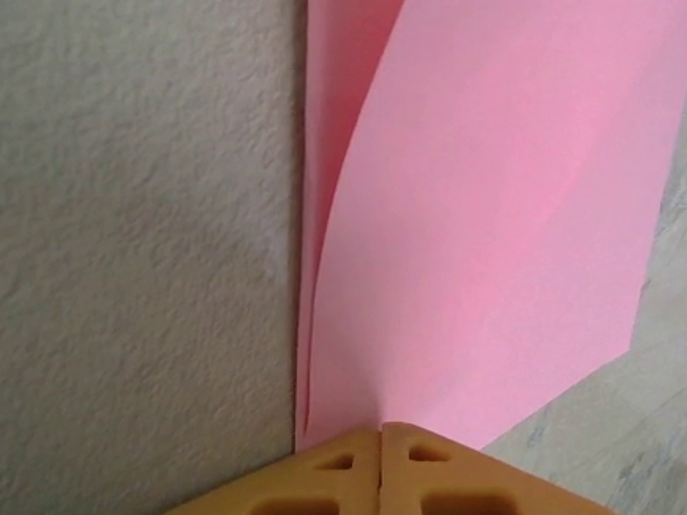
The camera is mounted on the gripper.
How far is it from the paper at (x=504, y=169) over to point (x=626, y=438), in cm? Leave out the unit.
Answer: 12.7
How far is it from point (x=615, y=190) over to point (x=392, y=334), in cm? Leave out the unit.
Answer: 6.1
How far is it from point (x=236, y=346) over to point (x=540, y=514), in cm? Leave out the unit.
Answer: 3.8
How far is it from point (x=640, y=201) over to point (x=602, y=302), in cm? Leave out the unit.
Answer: 2.3
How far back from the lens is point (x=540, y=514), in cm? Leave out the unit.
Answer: 6.6
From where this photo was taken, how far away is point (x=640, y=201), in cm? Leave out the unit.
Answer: 12.8
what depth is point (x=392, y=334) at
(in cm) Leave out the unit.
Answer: 8.7
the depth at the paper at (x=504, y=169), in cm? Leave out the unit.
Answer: 9.3
